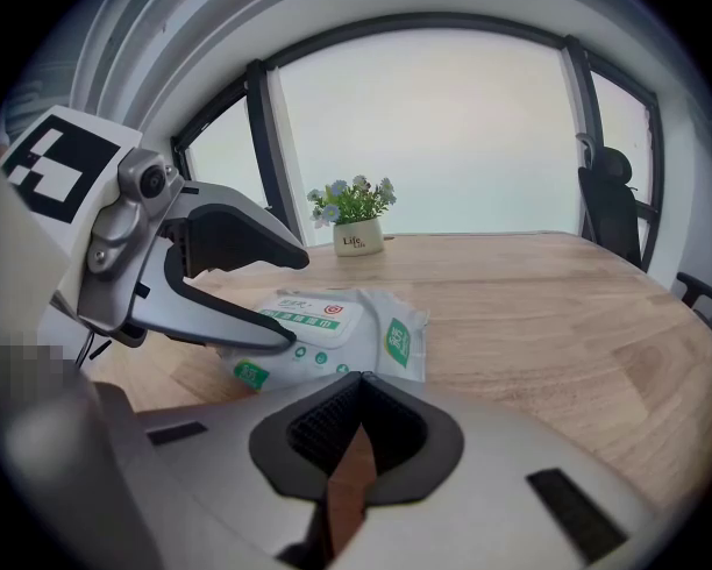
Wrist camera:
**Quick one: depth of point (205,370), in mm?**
about 155 mm

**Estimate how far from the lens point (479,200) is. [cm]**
about 67.0 cm

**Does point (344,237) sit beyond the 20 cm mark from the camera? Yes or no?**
yes

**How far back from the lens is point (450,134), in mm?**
about 565 mm

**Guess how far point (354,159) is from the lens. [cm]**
about 72.3 cm

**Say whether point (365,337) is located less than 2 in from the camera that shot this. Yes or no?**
no

